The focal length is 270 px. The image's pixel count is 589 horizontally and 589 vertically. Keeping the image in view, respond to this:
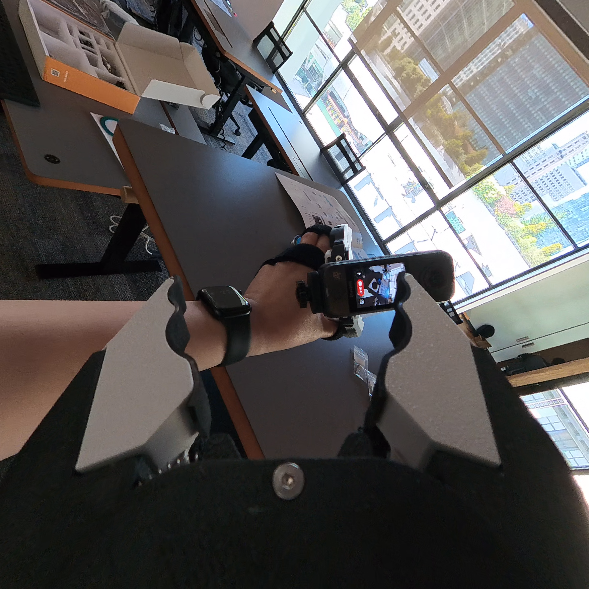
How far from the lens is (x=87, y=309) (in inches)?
7.02

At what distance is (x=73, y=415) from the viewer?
65 mm

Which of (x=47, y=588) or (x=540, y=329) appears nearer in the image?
(x=47, y=588)

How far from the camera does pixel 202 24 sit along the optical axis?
220.0 cm

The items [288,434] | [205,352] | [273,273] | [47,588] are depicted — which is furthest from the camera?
[288,434]

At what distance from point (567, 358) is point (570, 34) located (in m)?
2.990

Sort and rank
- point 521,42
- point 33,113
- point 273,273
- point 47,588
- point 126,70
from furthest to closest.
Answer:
point 521,42
point 126,70
point 33,113
point 273,273
point 47,588

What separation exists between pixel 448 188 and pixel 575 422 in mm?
2971

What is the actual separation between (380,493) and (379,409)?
0.99 inches

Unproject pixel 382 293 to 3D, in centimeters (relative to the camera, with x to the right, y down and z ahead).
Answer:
(7.1, -0.1, 21.4)

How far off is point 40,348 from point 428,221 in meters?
3.981

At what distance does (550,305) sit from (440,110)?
2.503m

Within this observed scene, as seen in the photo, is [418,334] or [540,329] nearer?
[418,334]

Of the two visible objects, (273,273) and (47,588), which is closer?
(47,588)

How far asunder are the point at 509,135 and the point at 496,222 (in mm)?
904

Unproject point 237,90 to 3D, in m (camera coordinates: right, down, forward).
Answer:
(-0.522, -1.876, 2.469)

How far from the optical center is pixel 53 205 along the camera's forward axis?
139.0 centimetres

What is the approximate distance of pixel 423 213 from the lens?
3.498 metres

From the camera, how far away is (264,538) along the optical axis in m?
0.043

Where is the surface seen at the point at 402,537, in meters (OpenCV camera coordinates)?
(0.017, 0.039, 0.044)

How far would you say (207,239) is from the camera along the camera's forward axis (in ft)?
1.324

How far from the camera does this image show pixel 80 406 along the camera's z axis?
6.8 centimetres

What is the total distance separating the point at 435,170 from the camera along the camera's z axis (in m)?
3.356
